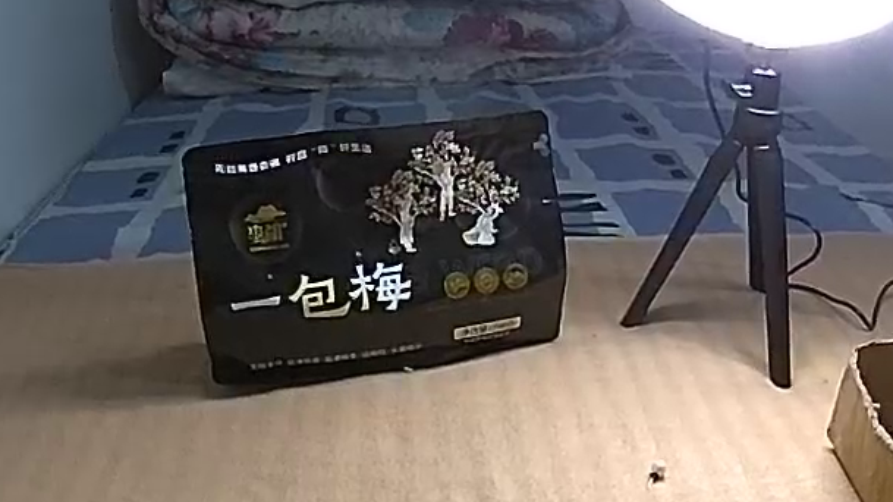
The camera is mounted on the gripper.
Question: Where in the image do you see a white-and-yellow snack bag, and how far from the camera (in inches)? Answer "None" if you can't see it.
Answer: None

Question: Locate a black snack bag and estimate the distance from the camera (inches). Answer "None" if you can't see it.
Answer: column 377, row 251, 22 in

